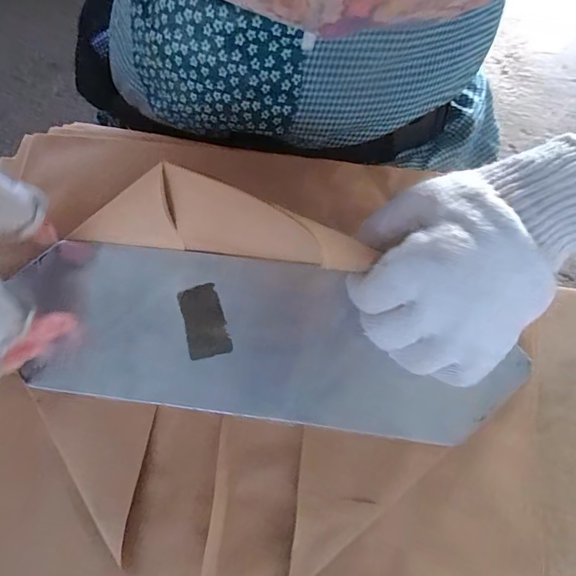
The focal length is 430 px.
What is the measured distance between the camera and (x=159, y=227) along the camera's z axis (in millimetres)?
271

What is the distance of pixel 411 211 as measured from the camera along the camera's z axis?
23.2cm

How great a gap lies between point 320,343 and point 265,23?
188 mm

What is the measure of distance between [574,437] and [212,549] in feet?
0.757

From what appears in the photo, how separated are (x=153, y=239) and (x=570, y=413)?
0.291m

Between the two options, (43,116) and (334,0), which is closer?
(334,0)

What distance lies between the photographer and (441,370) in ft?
0.758

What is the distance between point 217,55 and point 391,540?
0.949ft

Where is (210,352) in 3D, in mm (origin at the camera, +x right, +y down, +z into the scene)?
(-49, 39, 261)

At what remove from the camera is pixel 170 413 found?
25.2cm

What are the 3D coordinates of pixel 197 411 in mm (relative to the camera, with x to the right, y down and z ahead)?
(-55, 72, 251)

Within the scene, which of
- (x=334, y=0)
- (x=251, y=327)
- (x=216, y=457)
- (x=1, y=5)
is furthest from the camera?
(x=1, y=5)

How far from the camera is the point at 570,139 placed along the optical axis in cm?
22.1

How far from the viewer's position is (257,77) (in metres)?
0.251

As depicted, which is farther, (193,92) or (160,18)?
(193,92)

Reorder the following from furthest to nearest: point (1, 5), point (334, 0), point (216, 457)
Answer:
point (1, 5), point (216, 457), point (334, 0)

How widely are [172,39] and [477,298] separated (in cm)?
22.8

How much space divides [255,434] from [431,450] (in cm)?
9.9

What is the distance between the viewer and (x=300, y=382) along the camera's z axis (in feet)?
0.847

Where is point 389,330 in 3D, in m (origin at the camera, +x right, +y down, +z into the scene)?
(0.052, 0.022, 0.232)

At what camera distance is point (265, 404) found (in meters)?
0.254

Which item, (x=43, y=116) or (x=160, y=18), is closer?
(x=160, y=18)

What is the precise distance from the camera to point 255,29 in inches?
9.16
